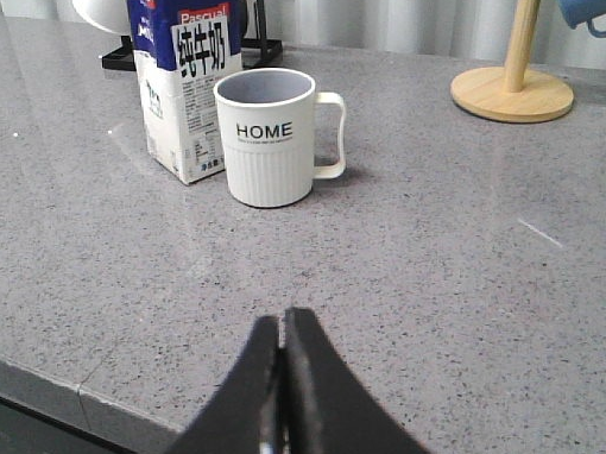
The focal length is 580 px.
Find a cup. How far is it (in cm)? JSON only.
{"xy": [267, 137], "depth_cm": 43.0}
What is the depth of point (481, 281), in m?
0.39
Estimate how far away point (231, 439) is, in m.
0.07
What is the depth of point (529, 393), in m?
0.31
